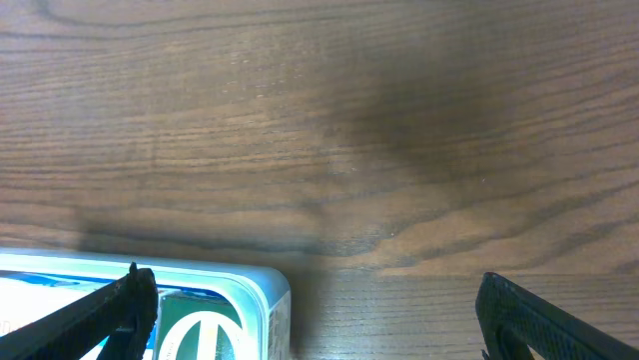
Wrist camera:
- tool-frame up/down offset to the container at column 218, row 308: 6.7 cm down
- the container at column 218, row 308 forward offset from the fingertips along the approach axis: 5.9 cm
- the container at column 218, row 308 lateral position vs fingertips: 5.4 cm left
